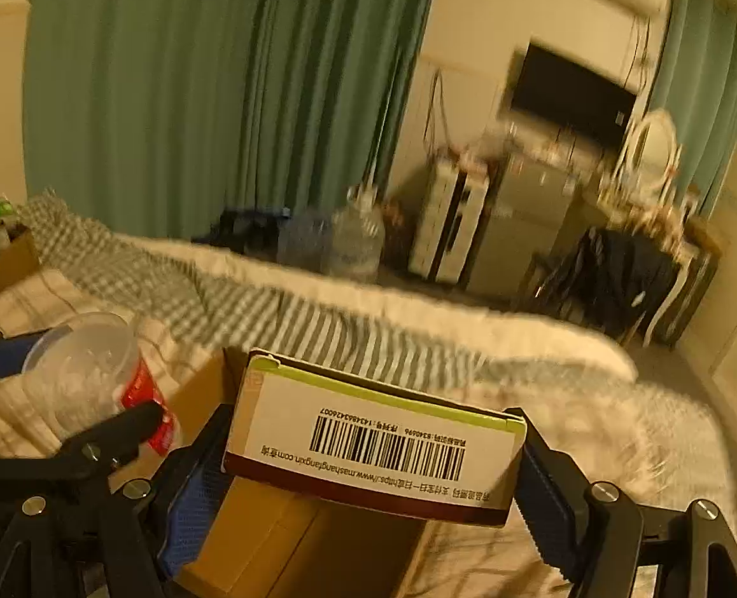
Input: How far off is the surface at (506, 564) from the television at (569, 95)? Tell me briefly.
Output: About 89.2 in.
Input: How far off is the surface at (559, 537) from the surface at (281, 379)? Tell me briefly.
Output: About 2.9 in.
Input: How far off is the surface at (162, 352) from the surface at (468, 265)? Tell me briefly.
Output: About 70.7 in.
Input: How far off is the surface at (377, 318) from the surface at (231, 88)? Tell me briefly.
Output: About 70.1 in.
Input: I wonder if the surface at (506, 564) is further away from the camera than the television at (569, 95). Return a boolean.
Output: False
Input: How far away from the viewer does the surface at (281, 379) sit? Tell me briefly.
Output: I'd estimate 3.5 in.
